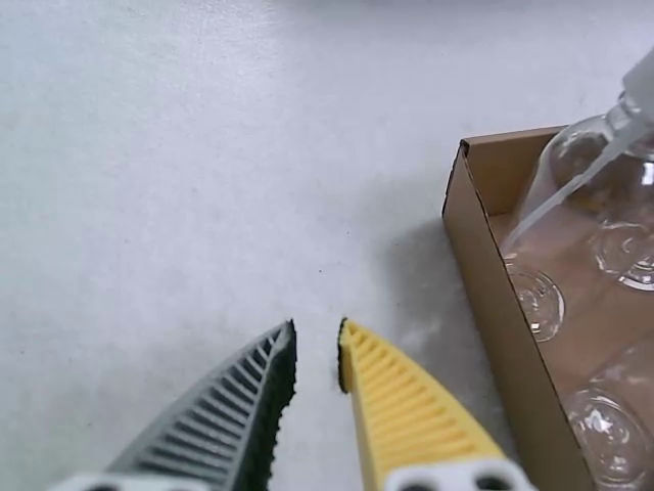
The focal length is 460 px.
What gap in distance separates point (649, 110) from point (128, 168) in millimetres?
233

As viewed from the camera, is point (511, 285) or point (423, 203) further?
point (423, 203)

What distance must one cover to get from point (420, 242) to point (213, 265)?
0.099 meters

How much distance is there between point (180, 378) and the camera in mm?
189

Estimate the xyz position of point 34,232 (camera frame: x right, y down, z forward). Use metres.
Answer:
(-0.145, -0.007, 0.230)

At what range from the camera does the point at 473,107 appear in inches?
10.64

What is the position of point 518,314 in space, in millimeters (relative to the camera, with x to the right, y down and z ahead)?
(64, 23, 155)

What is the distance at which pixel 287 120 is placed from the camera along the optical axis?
0.882ft

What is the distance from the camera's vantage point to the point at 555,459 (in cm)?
14.2

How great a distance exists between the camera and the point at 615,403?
0.584 ft

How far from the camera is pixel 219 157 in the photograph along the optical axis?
254 millimetres

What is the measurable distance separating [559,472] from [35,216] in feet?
0.829

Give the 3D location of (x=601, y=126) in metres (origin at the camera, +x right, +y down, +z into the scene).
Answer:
(0.077, -0.034, 0.130)

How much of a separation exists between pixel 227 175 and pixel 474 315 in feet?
0.471

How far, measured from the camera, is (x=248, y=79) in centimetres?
29.0

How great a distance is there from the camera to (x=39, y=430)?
179 mm

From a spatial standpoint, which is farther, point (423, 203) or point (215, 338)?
point (423, 203)

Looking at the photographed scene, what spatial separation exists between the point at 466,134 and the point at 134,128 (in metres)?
0.190

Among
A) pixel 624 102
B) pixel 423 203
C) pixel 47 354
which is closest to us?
pixel 624 102

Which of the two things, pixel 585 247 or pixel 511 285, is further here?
pixel 585 247

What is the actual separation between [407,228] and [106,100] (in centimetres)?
19.9

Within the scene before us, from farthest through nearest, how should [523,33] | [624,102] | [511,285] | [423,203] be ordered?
1. [523,33]
2. [423,203]
3. [511,285]
4. [624,102]

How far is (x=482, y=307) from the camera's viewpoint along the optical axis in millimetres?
188
